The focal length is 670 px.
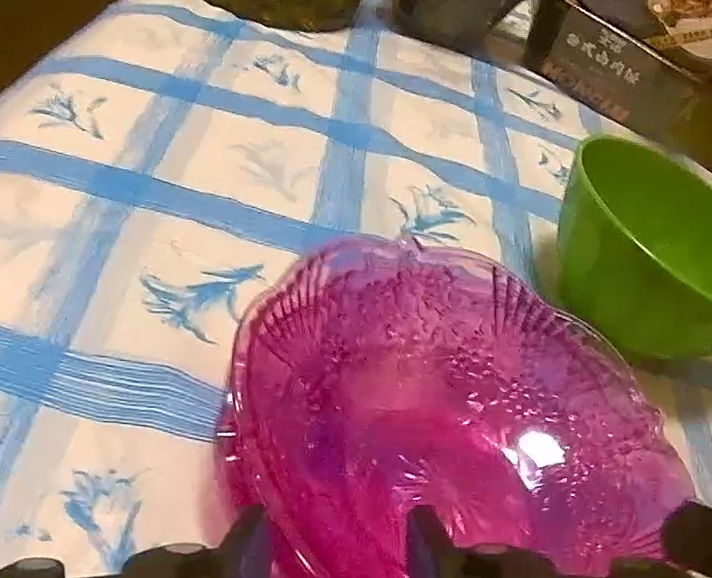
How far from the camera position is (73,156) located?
33.4 centimetres

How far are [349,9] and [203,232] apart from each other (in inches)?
13.35

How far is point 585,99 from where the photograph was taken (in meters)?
0.632

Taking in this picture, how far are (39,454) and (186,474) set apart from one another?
5.4 centimetres

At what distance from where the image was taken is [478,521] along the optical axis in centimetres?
25.0

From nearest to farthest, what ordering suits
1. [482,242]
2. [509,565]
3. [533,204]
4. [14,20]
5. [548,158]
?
[509,565] < [482,242] < [533,204] < [548,158] < [14,20]

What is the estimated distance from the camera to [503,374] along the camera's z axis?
0.932 ft

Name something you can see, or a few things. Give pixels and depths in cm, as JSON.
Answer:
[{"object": "blue-checked tablecloth", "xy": [19, 292], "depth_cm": 26.0}]

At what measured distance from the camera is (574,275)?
0.352 metres

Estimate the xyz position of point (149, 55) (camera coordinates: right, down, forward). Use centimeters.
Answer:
(-14.3, -16.6, 43.7)

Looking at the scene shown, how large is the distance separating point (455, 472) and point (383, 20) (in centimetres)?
49.1

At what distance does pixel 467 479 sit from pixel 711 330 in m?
0.158

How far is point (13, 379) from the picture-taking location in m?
0.231

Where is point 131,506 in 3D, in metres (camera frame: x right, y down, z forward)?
(-0.077, 0.073, 0.212)

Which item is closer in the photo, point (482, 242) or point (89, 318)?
point (89, 318)

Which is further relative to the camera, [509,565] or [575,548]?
[575,548]

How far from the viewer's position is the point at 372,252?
27.7cm

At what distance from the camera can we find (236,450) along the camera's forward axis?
18.5 cm
